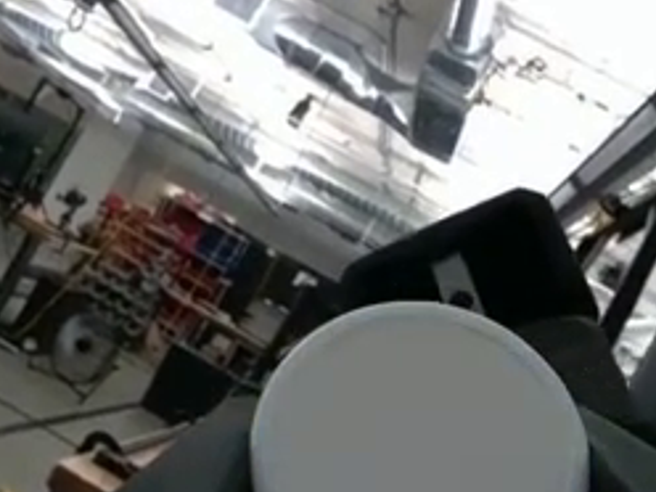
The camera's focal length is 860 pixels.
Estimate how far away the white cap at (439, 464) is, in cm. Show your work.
Physical size ≈ 3.4 cm
Opposite edges: (252, 464), (585, 464)
Size in pixels = 585 − 252 = 333 px
Depth = focal length × physical size / size in pixels = 860 × 3.4 / 333 = 8.8 cm
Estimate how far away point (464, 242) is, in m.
0.22
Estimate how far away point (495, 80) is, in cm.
478.7
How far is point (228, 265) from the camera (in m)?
6.08
